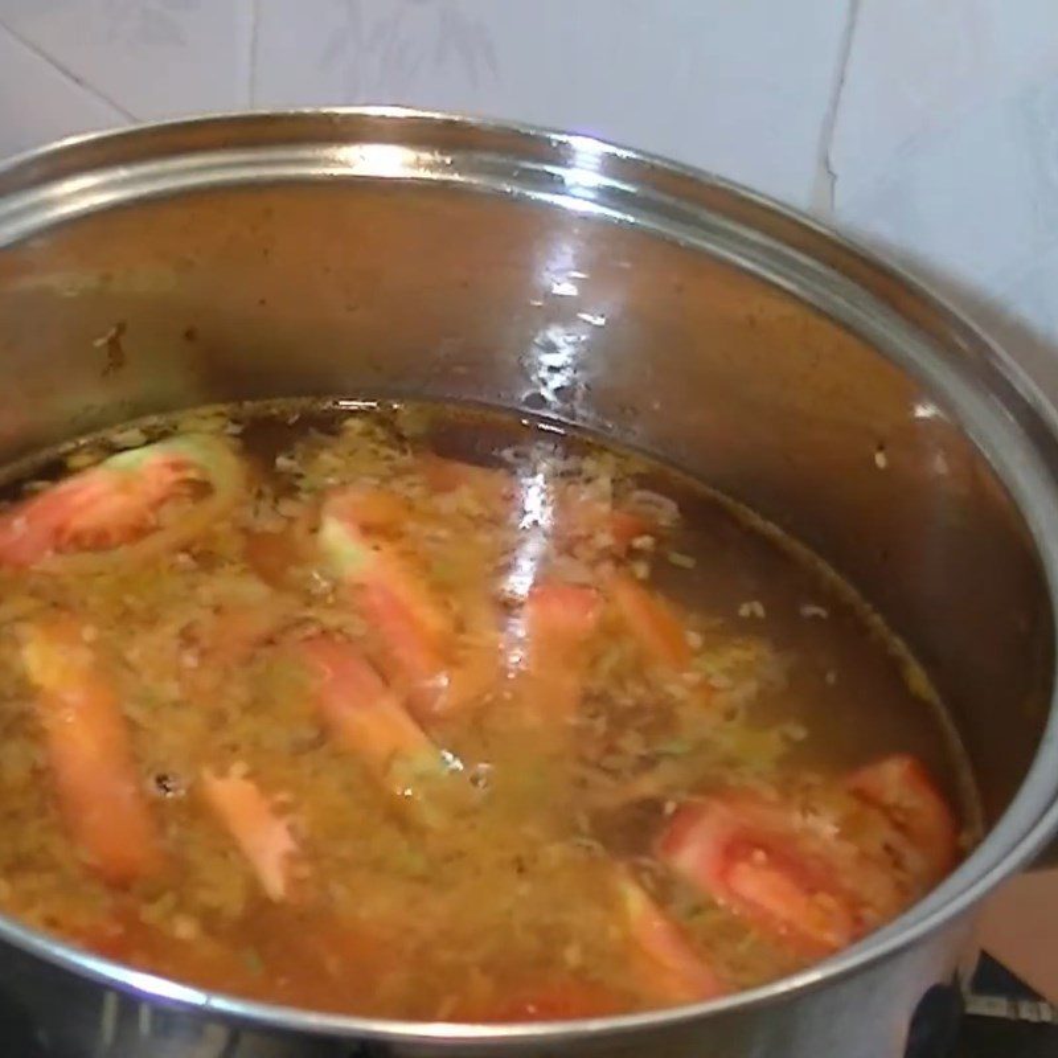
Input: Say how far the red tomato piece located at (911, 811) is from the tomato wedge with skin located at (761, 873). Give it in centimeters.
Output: about 4.7 cm
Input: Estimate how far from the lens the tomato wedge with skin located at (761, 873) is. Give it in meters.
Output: about 0.604 m
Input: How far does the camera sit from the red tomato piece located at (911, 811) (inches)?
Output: about 24.9 in
